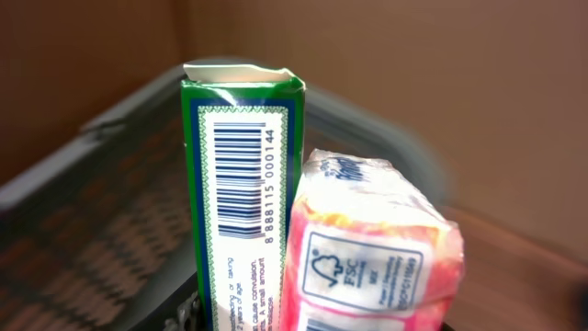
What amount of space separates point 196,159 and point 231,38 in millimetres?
580

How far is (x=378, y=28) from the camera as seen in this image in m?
0.44

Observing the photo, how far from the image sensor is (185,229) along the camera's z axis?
17.14 inches

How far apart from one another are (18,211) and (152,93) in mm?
144

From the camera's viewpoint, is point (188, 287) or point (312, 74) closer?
point (188, 287)

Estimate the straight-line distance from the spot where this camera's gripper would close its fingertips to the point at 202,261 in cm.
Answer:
3.5

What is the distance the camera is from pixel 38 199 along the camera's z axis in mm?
230

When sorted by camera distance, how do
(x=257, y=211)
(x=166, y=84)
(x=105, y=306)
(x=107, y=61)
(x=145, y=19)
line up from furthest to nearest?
(x=145, y=19) → (x=107, y=61) → (x=105, y=306) → (x=166, y=84) → (x=257, y=211)

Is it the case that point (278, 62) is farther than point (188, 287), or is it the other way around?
point (278, 62)

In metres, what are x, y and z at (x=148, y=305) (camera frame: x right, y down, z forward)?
(-0.199, 0.189, 0.402)

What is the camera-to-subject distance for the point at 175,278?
1.390 ft

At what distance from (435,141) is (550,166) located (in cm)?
17.1

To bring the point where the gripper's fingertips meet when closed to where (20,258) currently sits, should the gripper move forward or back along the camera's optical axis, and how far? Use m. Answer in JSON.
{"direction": "forward", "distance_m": 0.145}

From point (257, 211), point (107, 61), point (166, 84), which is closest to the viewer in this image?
point (257, 211)

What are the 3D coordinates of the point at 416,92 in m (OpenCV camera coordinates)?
(0.198, -0.120, 0.482)

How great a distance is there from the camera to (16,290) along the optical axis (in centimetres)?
25.0

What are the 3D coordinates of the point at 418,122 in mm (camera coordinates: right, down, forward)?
(216, -76, 519)

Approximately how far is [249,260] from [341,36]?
47.4 cm

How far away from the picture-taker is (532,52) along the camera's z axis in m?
0.38

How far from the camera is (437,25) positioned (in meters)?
0.40

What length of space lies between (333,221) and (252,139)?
2.4cm

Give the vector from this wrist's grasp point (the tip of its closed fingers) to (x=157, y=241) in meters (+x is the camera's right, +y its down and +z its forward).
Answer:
(-0.179, 0.065, 0.295)

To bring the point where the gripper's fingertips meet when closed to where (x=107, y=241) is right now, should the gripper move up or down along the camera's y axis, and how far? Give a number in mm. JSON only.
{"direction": "down", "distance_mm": 46}

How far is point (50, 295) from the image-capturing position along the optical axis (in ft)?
0.92

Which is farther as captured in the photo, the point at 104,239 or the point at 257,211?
the point at 104,239

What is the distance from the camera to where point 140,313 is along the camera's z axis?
0.40 meters

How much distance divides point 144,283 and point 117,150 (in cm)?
21.6
